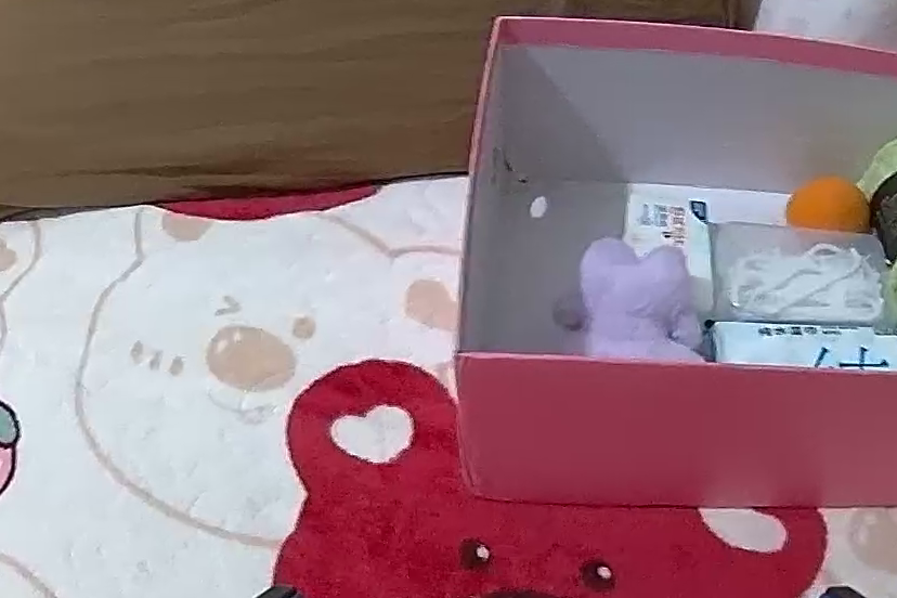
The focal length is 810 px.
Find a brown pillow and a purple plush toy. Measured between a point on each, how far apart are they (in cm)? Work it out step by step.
Brown pillow: at (107, 24), depth ≈ 38.3 cm
Purple plush toy: at (637, 302), depth ≈ 34.8 cm
Gap in the image plane ≈ 34.8 cm
Depth gap = 38.3 - 34.8 = 3.5 cm
Distance = sqrt(gap in the image plane^2 + depth gap^2) = sqrt(34.8^2 + 3.5^2) = 35.0 cm
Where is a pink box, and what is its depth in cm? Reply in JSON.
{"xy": [588, 112], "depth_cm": 41.0}
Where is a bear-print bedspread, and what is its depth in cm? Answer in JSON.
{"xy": [53, 439], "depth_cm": 35.6}
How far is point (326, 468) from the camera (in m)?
0.355
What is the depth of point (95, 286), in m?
0.408
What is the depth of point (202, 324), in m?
0.396
